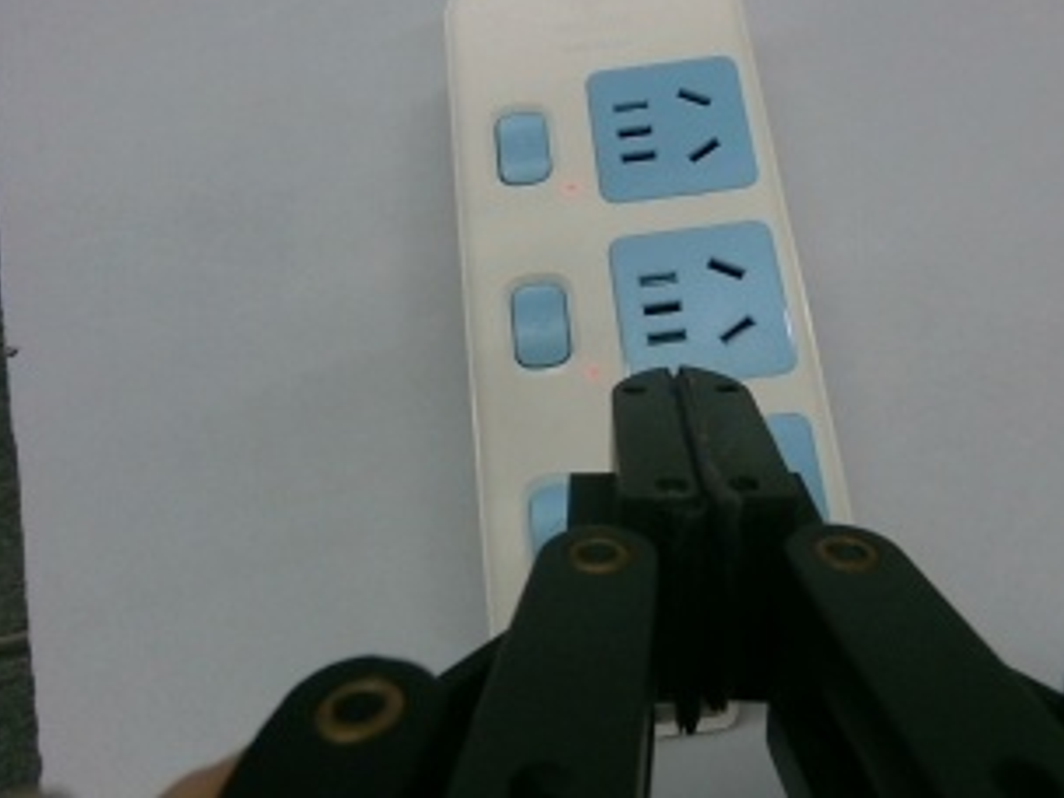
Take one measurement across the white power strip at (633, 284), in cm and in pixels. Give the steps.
Physical size: about 6.9 cm
Edge pixels: (466, 303), (797, 267)
Apparent size = sqrt((797 - 466)^2 + (303 - 267)^2) = 333 px
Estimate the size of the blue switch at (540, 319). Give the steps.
Physical size: about 1.8 cm
Edge pixels: (540, 285), (540, 369)
Apparent size = 369 - 285 = 84 px
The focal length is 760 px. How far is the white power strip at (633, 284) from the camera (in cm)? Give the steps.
Distance from the camera = focal length * physical size / apparent size = 760 * 6.9 / 333 = 15.7 cm
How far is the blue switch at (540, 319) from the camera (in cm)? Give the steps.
Distance from the camera = focal length * physical size / apparent size = 760 * 1.8 / 84 = 16.3 cm
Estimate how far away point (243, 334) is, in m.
0.189
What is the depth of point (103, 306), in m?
0.193
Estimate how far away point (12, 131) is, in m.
0.209
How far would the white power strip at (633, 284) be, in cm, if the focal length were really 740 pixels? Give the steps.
Distance from the camera = focal length * physical size / apparent size = 740 * 6.9 / 333 = 15.3 cm
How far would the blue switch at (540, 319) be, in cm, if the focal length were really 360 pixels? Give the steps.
Distance from the camera = focal length * physical size / apparent size = 360 * 1.8 / 84 = 7.7 cm
